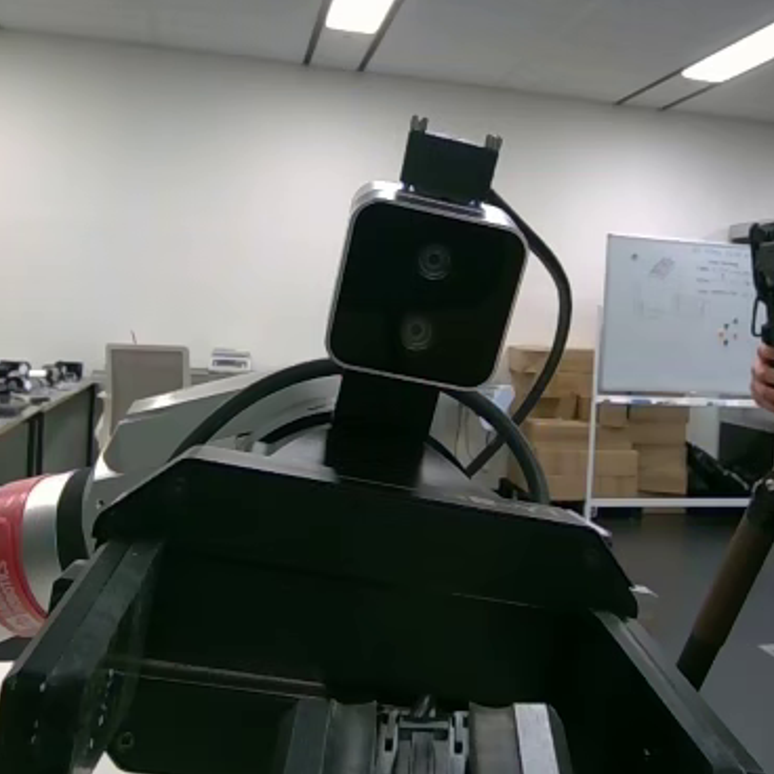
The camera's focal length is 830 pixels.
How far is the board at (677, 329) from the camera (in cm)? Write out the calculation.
Real size ~ 90.2 cm
Endpoints: (674, 392), (683, 241)
Size in the image = sqrt((683 - 674)**2 + (392 - 241)**2) = 151 px
Depth = focal length * real size / size in the image = 830 * 90.2 / 151 = 495.8 cm
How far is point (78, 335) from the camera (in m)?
5.039
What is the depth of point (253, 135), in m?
5.349
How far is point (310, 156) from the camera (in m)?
5.440
